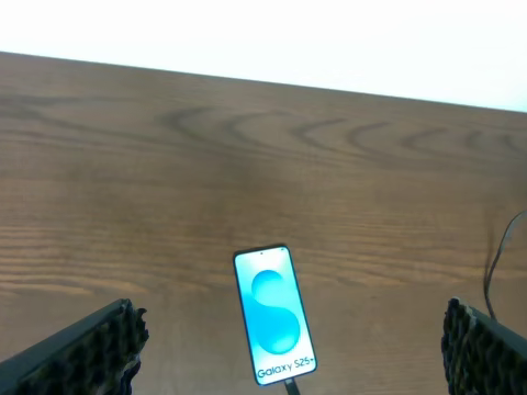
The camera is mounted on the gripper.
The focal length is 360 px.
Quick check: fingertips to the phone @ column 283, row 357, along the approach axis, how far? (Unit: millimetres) 223 mm
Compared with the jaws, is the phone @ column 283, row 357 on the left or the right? Left
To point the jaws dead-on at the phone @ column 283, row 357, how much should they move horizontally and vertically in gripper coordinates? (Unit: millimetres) Left 16 mm, down 281 mm
